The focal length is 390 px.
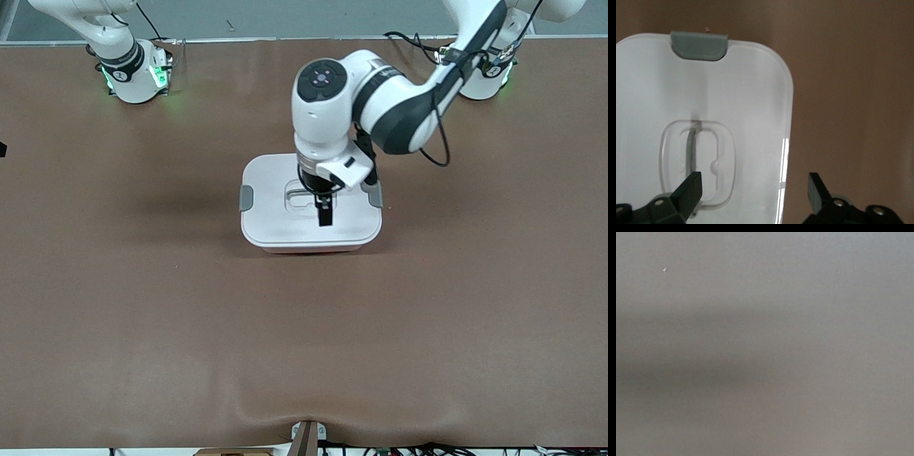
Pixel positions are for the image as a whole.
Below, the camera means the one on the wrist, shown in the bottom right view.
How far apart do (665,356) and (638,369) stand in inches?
2.09

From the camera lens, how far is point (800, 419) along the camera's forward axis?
0.657 m

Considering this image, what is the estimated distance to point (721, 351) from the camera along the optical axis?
2.093ft

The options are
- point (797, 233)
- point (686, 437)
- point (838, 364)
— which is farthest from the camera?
point (686, 437)

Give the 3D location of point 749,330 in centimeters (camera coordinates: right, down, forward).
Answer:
(-2.4, -2.2, 62.7)

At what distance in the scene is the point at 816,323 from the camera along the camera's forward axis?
0.616 metres

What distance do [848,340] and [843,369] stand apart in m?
0.047

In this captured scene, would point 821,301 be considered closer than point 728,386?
Yes

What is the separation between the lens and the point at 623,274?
618mm

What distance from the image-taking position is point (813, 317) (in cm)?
61.5

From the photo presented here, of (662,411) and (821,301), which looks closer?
(821,301)

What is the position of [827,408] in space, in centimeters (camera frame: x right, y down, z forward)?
(10.3, 10.6, 64.9)

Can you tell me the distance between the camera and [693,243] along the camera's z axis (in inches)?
23.59

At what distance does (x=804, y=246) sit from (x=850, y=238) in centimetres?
7.1

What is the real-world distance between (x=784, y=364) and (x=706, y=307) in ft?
0.513

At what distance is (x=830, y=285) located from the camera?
1.972 feet

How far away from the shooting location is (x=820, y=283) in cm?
60.1

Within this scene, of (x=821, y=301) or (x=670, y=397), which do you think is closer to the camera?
(x=821, y=301)

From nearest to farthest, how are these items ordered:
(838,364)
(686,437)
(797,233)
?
(797,233), (838,364), (686,437)

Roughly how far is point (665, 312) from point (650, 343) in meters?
0.058

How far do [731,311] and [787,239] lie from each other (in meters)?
0.142

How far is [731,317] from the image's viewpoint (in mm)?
623

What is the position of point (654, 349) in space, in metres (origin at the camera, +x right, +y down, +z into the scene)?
(-0.183, 0.008, 0.644)
